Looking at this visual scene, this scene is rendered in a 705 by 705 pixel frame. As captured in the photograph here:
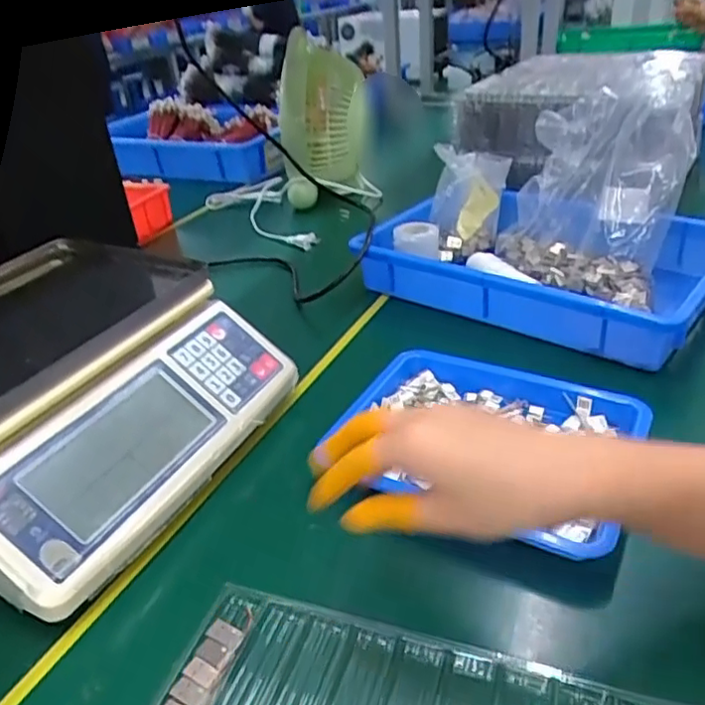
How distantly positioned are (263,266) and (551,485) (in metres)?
0.61

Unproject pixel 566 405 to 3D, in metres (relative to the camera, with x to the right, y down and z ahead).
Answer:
(0.175, 0.043, 0.506)

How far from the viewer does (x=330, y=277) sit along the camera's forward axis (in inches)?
27.95

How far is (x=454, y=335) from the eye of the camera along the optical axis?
70.9 cm

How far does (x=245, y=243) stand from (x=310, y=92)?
267mm

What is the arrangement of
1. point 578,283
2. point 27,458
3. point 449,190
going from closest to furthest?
point 27,458 → point 578,283 → point 449,190

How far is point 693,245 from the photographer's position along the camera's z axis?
689 millimetres

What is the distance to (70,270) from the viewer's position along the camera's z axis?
24.59 inches

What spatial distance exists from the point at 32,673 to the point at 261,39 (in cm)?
144.1

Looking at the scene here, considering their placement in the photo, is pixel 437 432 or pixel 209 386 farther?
pixel 209 386

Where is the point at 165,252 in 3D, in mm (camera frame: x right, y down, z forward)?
(-303, -162, 1003)

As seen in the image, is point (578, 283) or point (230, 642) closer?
point (230, 642)

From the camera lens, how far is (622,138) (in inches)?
26.64

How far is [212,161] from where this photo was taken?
115.7 centimetres

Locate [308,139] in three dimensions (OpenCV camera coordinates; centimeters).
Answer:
(-6.9, -33.2, 96.4)

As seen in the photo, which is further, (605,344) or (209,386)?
(605,344)

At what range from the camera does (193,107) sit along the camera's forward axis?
1397 millimetres

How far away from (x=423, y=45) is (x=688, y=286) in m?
1.36

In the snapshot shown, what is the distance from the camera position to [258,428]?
50.8 centimetres

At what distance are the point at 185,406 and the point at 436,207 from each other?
0.46 m

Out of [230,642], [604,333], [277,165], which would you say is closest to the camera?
[230,642]

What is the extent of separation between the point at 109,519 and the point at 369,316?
14.67 inches

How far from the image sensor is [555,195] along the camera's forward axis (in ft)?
2.38
